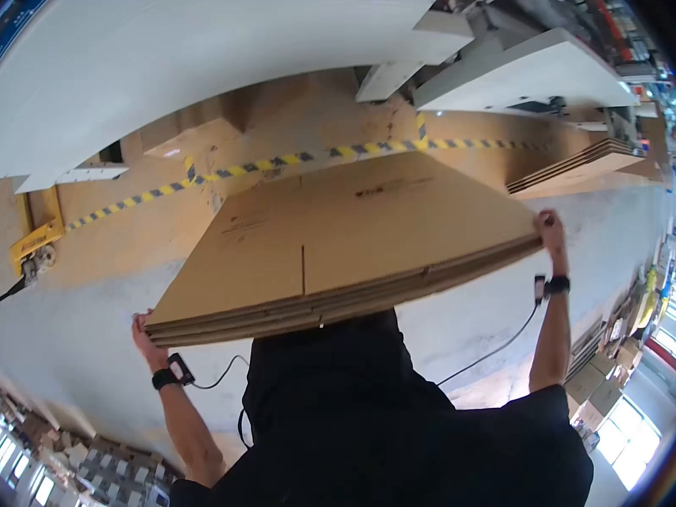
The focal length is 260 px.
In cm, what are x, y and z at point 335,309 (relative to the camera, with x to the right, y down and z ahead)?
(-0.3, 9.9, 45.7)

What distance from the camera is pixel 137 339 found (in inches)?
16.76

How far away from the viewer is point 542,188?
1.04m

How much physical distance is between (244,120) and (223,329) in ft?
3.41

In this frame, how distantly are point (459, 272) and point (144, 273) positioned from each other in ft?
5.03

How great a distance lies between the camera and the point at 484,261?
1.518ft

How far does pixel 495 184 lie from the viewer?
108.9cm

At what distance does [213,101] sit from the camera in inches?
28.79

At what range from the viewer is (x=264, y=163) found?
115.8 centimetres

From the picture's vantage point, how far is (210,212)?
1.18 m

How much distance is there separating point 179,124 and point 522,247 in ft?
3.56

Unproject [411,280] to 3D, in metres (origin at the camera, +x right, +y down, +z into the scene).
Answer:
(0.134, 0.049, 0.461)

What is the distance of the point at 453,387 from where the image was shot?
1.76m

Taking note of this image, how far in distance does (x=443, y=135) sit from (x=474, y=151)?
220 millimetres

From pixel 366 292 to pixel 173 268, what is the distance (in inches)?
47.77

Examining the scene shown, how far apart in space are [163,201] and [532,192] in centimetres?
192.4

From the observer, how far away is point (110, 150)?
84.3 centimetres

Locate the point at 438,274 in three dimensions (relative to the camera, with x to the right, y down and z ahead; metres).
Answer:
(0.190, 0.039, 0.461)
